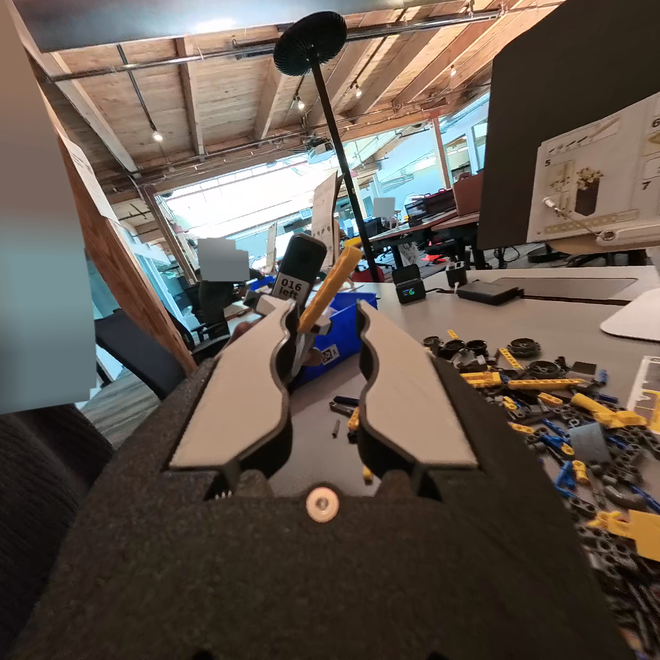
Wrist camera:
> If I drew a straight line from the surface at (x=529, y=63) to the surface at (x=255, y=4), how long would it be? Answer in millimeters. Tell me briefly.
~2511 mm
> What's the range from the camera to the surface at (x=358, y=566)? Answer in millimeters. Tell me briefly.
Its depth is about 45 mm.
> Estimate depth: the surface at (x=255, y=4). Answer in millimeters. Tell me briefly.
Somewhere near 1884 mm.
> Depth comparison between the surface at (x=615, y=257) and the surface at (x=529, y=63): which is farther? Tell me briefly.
I'd go with the surface at (x=615, y=257).
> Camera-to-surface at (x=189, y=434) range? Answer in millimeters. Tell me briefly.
Depth: 69 mm.
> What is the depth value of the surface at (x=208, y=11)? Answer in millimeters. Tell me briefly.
Around 1850 mm.
